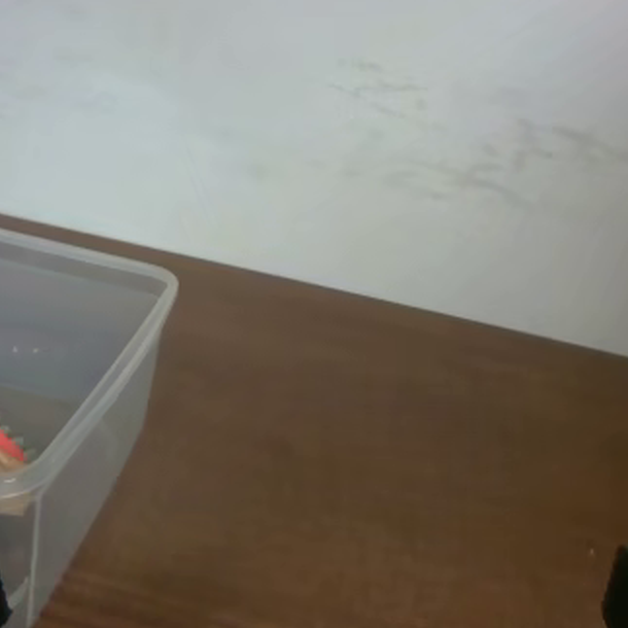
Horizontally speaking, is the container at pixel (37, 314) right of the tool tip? nope
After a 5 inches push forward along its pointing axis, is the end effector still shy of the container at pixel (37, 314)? yep
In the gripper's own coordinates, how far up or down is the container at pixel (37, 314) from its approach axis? down: 2.6 inches
